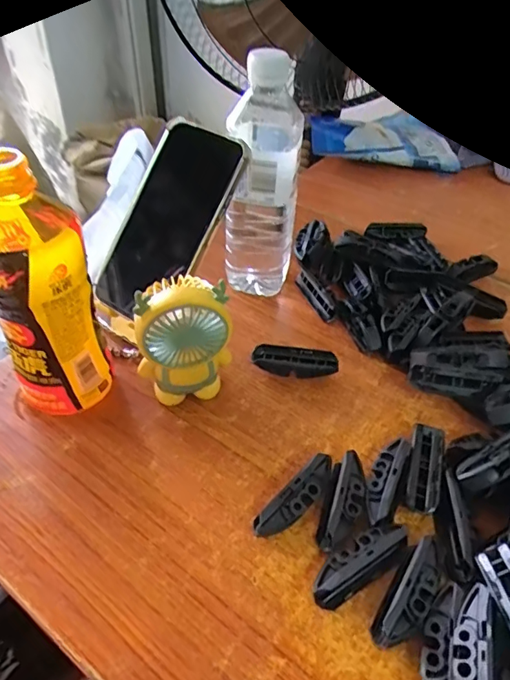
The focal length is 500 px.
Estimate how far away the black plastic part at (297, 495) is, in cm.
33.1
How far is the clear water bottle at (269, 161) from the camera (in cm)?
44.7
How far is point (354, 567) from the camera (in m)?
0.291
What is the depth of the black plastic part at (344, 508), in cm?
33.0
